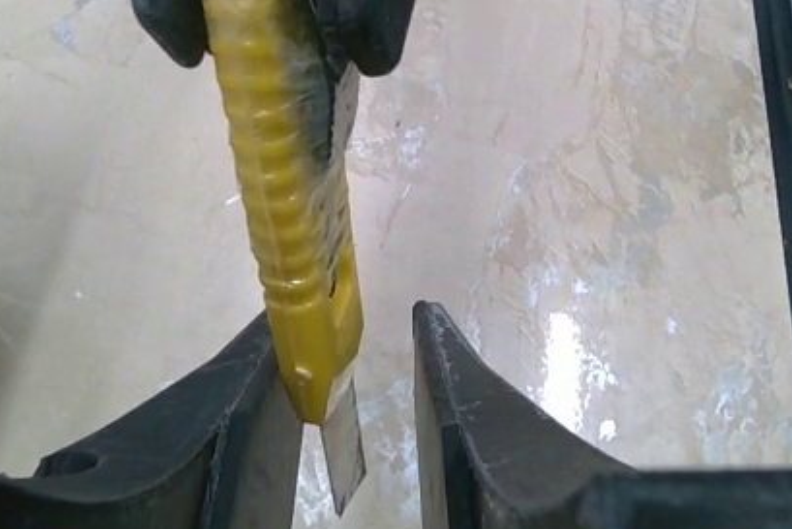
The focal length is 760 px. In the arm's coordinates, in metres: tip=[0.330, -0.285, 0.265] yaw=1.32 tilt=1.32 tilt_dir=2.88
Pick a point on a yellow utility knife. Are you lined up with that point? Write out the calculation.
Yellow utility knife: pixel (277, 165)
Going straight down, the gripper lands at: (360, 315)
Offset right in the picture ≈ -0.009 m
Offset up in the picture ≈ -0.005 m (as if seen from straight overhead; perspective puts the point's pixel above the landing spot)
Picture right, in the arm's axes = (cos(yaw), sin(yaw)) = (cos(1.32), sin(1.32)) = (0.248, 0.969)
Picture up, in the arm's axes = (-sin(yaw), cos(yaw)) = (-0.969, 0.248)
Move = offset right × picture right + offset up × picture up = -0.009 × (0.248, 0.969) + (-0.005) × (-0.969, 0.248) = (0.003, -0.010) m
Goal = tip + move = (0.330, -0.285) + (0.003, -0.010) = (0.333, -0.295) m
Length of the move = √(0.003² + (-0.010)²) = 0.010 m
Lined up (within 0.02 m)? 0.010 < 0.02, so yes
